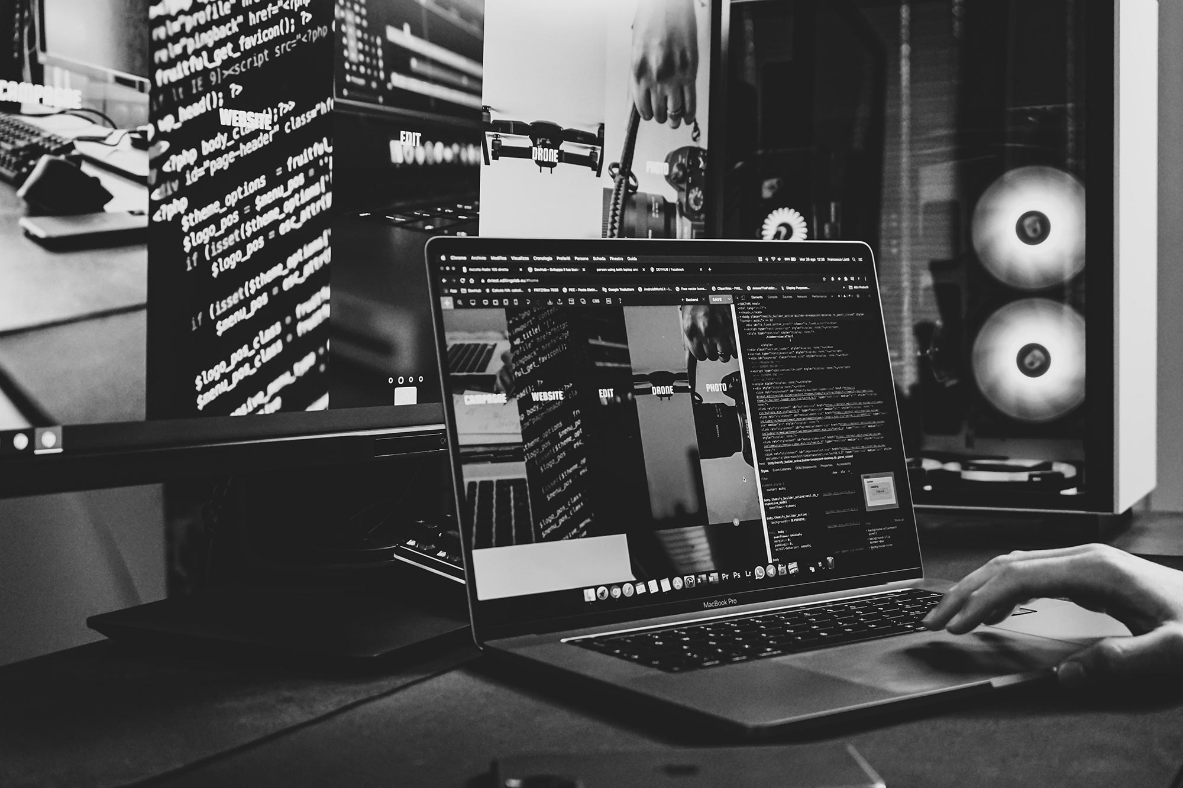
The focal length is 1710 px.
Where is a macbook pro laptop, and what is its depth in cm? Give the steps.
Location: (705, 479)
Opposite edges: (426, 252), (970, 692)
Size in the image = √((970 - 426)² + (692 - 252)²) = 700 px
Actual size ≈ 47.4 cm
Distance = focal length · actual size / size in the image = 1710 · 47.4 / 700 = 115.8 cm
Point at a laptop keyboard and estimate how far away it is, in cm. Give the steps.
Location: (770, 631)
Opposite edges: (571, 641), (937, 602)
Size in the image = √((937 - 571)² + (641 - 602)²) = 368 px
Actual size ≈ 23.4 cm
Distance = focal length · actual size / size in the image = 1710 · 23.4 / 368 = 108.7 cm
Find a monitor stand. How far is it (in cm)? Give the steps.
Location: (303, 620)
Opposite edges: (86, 623), (466, 616)
Size in the image = √((466 - 86)² + (623 - 616)²) = 380 px
Actual size ≈ 25.6 cm
Distance = focal length · actual size / size in the image = 1710 · 25.6 / 380 = 115.2 cm
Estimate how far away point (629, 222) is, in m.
1.486
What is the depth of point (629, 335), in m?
1.177
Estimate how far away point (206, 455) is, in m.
1.098
